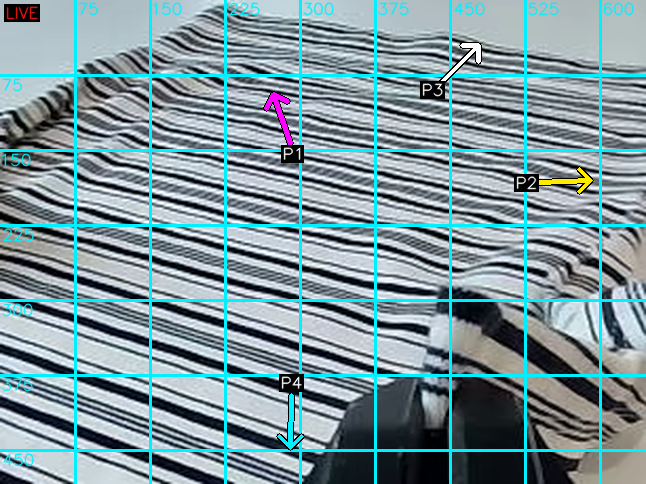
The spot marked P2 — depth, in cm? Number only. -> 26.3
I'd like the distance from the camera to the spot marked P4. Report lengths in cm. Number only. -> 17.5
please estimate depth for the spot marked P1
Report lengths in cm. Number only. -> 36.9
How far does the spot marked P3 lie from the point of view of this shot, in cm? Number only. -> 38.9
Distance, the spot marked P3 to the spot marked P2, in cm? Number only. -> 15.4
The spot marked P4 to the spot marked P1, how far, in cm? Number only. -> 23.5
